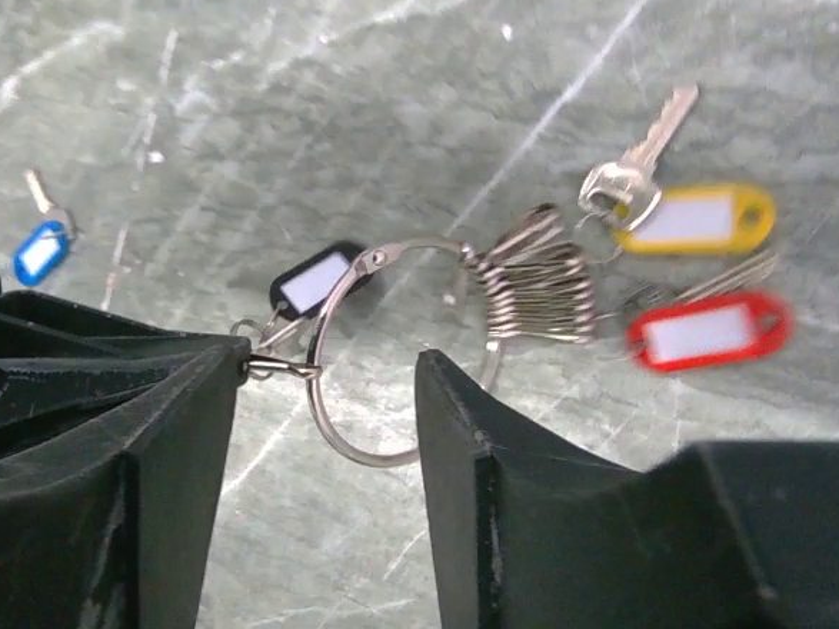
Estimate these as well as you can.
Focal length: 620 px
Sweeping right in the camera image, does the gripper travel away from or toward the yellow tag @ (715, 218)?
toward

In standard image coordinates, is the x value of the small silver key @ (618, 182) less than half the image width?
no

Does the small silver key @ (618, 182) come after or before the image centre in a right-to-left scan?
before

